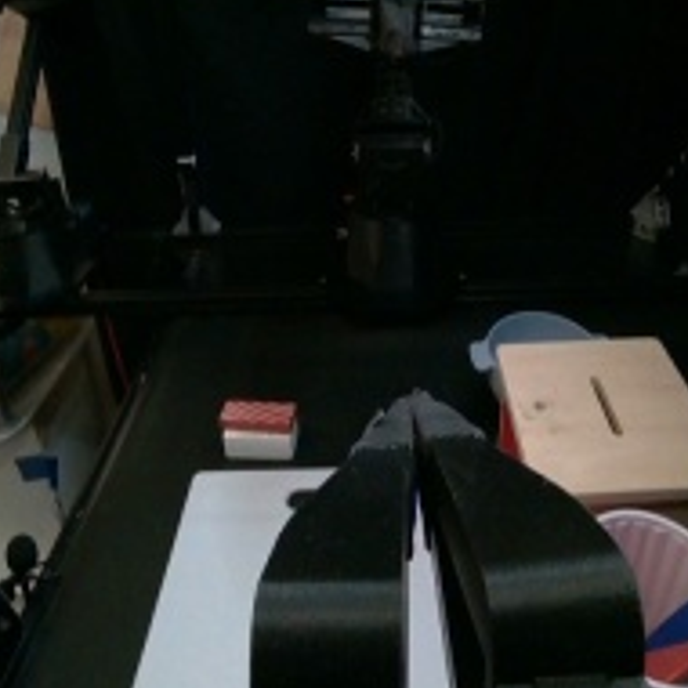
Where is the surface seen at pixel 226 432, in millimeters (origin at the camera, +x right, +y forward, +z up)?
(-116, 573, -66)

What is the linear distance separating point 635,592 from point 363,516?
1.56 inches

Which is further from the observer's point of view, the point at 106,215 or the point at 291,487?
the point at 106,215

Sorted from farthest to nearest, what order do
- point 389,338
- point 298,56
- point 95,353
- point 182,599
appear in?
point 95,353 > point 298,56 > point 389,338 > point 182,599

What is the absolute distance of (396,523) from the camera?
0.284 feet

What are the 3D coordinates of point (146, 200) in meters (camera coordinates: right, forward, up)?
(-0.308, 0.914, 0.167)

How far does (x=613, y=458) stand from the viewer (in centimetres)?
37.4

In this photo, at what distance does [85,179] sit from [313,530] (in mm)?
932

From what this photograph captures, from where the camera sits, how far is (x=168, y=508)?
53.4cm

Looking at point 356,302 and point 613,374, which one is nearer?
point 613,374

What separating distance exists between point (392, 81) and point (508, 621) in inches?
24.09

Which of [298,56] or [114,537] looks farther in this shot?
[298,56]

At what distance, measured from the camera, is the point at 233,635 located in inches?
17.28

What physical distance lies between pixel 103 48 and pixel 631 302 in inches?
30.97

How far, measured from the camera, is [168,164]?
34.99 inches

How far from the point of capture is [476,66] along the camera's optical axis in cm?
81.5

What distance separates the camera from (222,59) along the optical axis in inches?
32.63

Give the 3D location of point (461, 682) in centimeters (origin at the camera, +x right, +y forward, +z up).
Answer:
(2.2, 10.2, -4.7)

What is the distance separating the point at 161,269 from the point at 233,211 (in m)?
0.134

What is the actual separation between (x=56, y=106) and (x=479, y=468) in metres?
0.922

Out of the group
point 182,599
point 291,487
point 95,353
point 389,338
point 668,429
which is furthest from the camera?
point 95,353

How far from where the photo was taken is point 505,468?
0.323ft

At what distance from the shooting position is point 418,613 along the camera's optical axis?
1.448 ft
